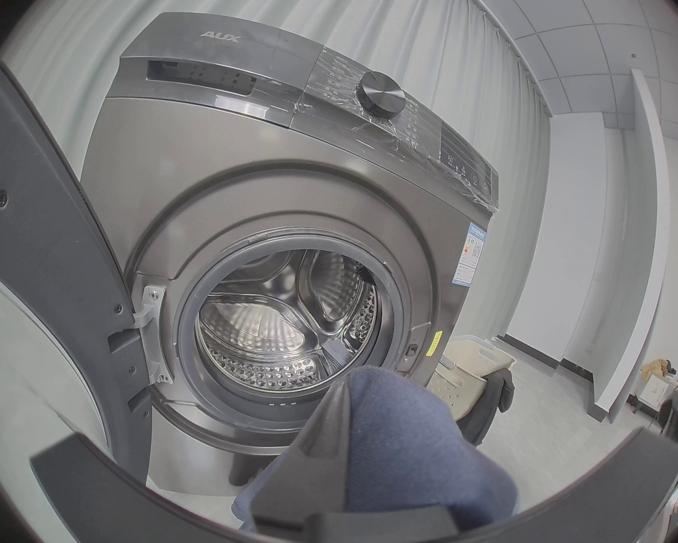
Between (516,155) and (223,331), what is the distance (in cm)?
210.8

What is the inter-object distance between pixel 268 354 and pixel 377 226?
18.42 inches

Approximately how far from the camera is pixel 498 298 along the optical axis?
1542 mm

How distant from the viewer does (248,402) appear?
30.0 cm

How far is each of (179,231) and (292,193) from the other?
0.124 m

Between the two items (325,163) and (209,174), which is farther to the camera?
(325,163)

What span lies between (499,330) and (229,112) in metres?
2.562

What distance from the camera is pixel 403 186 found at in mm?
240

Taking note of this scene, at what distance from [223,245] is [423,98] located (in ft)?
3.698

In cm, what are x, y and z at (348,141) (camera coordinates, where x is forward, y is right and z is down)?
(19.9, 0.8, -14.1)

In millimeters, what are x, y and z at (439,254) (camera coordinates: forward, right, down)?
(297, 157, -27)

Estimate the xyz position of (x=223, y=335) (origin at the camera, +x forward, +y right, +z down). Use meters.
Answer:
(0.489, -0.304, 0.166)

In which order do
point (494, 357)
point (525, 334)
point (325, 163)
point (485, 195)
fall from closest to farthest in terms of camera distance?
point (325, 163)
point (485, 195)
point (494, 357)
point (525, 334)

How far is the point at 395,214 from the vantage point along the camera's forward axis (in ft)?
0.833

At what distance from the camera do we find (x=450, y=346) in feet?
2.506

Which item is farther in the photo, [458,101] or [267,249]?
[458,101]

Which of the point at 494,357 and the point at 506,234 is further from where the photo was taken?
the point at 506,234

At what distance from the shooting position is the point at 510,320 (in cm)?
179.0

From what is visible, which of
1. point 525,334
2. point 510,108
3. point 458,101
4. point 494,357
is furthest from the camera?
point 525,334

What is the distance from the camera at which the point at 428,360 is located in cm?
36.7

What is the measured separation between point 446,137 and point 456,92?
3.604 feet

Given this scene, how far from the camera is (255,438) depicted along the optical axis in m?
0.270

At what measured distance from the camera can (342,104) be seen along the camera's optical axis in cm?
17.8
